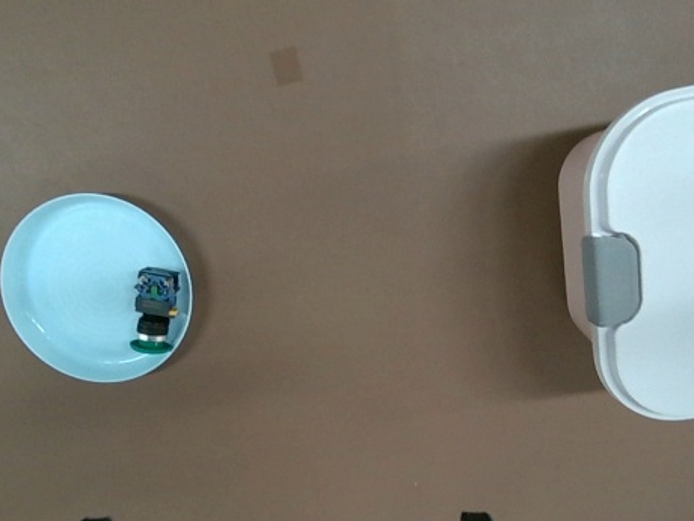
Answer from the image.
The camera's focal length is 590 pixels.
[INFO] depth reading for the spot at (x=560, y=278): 0.568 m
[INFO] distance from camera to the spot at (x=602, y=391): 0.588 m
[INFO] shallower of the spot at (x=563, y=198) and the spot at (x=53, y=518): the spot at (x=563, y=198)
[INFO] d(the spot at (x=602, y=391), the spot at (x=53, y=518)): 0.599 m
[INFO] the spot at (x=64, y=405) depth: 0.585 m
